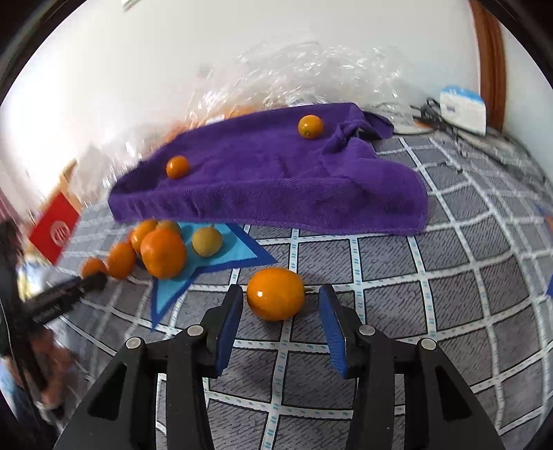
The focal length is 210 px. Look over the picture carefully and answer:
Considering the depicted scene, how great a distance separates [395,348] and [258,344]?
0.075 meters

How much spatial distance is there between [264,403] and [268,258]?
9.8 centimetres

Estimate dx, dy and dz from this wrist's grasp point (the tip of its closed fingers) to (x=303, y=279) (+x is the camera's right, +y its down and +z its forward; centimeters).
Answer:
(1.3, -0.8, 0.6)

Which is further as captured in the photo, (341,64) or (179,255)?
(341,64)

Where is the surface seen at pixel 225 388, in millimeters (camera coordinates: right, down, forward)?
(-31, 86, 94)

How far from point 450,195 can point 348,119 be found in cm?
15.0

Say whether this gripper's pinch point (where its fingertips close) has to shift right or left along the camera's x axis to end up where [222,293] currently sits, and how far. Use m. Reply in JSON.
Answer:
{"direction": "left", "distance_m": 0.042}

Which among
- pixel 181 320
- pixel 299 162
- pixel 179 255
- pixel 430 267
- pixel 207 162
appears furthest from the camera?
pixel 207 162

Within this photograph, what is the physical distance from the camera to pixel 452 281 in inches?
3.87

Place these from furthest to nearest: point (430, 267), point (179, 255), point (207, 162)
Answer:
point (207, 162), point (179, 255), point (430, 267)

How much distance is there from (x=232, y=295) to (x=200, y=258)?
0.081m

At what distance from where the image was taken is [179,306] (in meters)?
0.142

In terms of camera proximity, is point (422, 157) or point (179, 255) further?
point (422, 157)

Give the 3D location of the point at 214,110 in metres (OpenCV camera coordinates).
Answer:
(-0.138, -0.261, 0.378)

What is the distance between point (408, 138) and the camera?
0.210 metres

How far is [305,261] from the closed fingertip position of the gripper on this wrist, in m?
0.029

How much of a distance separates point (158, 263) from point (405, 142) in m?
0.284

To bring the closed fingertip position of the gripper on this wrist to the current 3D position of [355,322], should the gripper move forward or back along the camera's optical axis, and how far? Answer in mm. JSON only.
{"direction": "back", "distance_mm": 48}

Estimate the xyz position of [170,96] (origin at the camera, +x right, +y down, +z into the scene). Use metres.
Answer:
(-0.291, -0.366, 0.417)

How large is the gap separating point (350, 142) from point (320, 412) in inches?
7.87

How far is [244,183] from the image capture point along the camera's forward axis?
0.518 feet

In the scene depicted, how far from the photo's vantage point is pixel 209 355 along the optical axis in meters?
0.066

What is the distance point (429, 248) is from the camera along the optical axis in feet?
0.390

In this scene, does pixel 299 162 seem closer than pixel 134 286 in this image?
No

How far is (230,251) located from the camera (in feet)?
0.547

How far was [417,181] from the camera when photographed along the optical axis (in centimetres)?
12.1

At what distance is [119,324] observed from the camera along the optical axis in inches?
5.42
